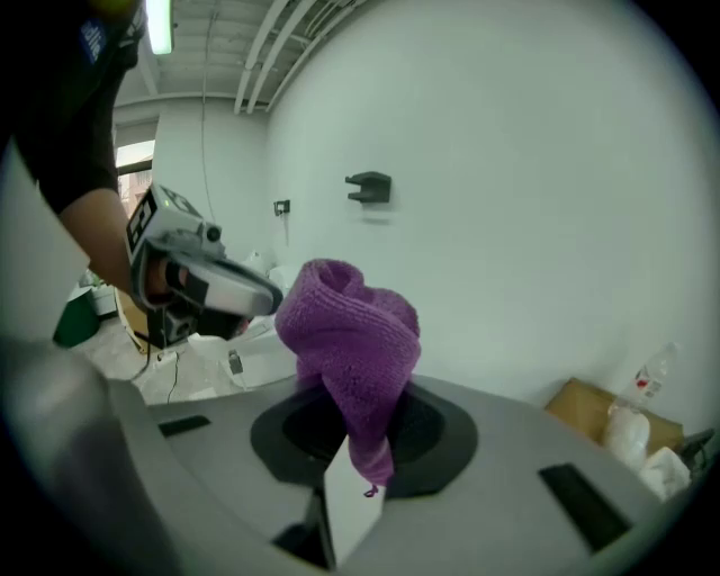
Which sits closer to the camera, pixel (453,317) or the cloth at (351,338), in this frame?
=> cloth at (351,338)
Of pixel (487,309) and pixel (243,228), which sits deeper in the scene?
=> pixel (243,228)
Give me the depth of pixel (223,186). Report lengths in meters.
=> 1.636
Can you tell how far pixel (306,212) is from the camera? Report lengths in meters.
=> 1.108
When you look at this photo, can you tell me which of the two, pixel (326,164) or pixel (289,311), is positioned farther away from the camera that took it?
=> pixel (326,164)
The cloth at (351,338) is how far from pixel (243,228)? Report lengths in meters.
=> 2.701
